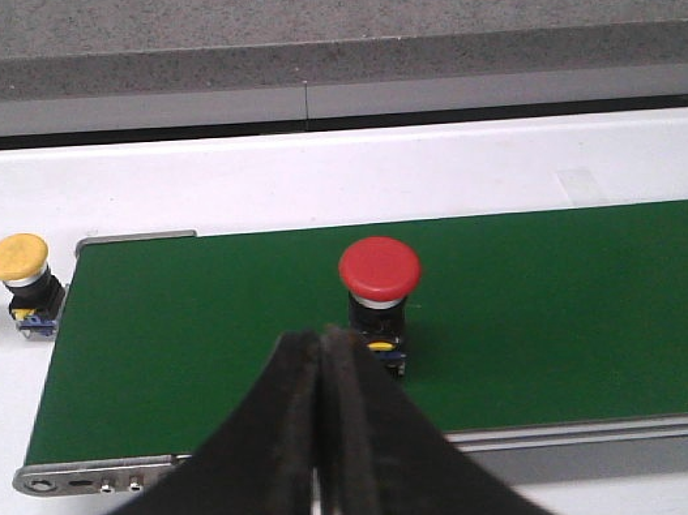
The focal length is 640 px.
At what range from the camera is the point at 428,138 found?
0.589m

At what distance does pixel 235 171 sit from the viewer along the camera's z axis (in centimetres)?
56.3

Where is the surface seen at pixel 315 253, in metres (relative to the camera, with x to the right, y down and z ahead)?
(-0.018, -0.003, 0.408)

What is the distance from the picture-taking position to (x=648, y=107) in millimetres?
617

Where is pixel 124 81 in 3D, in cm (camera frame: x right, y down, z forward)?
(-18.9, -15.2, 54.0)

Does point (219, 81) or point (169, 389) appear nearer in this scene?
point (169, 389)

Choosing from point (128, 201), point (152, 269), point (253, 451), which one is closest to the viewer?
point (253, 451)

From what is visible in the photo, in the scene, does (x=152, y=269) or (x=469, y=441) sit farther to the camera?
(x=152, y=269)

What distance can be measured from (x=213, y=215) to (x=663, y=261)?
32.9cm

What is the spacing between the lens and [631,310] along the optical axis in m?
0.375

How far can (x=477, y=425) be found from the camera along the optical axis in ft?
1.083

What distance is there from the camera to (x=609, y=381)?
345 millimetres

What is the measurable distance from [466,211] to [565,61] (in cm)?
16.5

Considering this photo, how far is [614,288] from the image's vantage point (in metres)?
0.386

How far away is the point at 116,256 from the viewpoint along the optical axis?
0.409m

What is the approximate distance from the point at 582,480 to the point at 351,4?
418 mm

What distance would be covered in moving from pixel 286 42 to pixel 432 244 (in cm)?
23.0

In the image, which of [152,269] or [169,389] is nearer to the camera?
[169,389]

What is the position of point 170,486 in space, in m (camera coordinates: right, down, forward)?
(-0.018, 0.024, 0.069)

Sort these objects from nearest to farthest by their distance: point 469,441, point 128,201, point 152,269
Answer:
point 469,441, point 152,269, point 128,201

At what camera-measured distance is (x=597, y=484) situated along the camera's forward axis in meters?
0.380

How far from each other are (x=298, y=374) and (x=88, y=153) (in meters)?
0.546

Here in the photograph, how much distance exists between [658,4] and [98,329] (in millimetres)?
516
